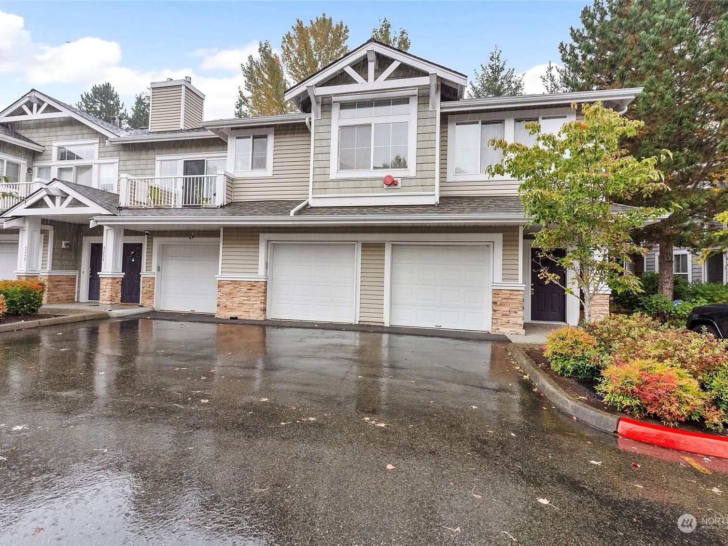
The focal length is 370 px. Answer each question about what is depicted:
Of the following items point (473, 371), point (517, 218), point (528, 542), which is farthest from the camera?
point (517, 218)

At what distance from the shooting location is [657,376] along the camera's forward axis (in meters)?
3.73

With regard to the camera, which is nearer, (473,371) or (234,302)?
(473,371)

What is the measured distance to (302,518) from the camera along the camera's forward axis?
220cm

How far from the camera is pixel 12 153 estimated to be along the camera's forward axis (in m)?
13.7

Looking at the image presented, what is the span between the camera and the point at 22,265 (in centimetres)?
1183

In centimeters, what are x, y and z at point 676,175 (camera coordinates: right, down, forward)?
(867, -269, 1041)

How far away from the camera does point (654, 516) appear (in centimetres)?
233

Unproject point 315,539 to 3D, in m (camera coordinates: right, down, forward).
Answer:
(-0.26, 1.45, 2.04)

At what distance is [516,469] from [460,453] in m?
0.44

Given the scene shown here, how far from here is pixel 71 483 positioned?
251 centimetres

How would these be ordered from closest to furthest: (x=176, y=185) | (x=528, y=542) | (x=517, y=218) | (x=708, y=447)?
1. (x=528, y=542)
2. (x=708, y=447)
3. (x=517, y=218)
4. (x=176, y=185)

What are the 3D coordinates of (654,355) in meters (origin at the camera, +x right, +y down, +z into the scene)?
(3.32, 0.94, 4.29)

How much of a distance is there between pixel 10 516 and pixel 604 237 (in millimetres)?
6836

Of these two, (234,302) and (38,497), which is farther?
(234,302)

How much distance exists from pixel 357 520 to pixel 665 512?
196 cm

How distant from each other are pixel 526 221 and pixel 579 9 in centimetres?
937

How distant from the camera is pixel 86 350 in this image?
21.5 feet

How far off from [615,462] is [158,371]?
217 inches

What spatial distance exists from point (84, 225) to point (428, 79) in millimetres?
12691

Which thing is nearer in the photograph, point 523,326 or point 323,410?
point 323,410

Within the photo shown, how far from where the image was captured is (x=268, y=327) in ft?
32.1

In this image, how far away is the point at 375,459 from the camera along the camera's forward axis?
2.96m
